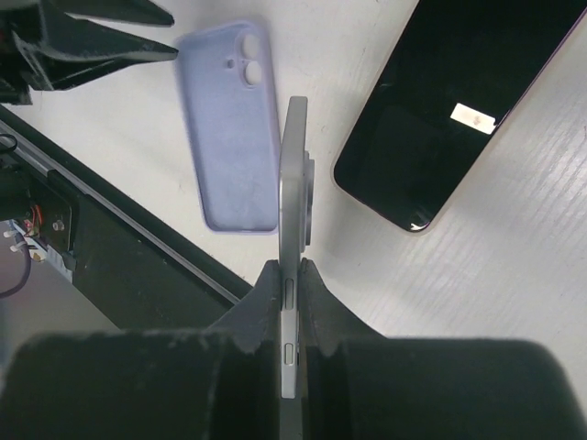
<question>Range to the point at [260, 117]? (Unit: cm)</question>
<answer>Looks like 26.1cm.</answer>
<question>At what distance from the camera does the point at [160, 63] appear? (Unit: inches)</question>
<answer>That's 11.7in.</answer>
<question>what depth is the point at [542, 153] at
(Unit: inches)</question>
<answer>About 7.2in.</answer>
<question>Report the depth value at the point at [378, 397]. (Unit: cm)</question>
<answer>Depth: 3.0cm.</answer>
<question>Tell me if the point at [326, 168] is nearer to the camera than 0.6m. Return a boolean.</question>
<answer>true</answer>
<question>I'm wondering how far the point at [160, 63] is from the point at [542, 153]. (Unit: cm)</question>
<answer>Roughly 28.3cm.</answer>
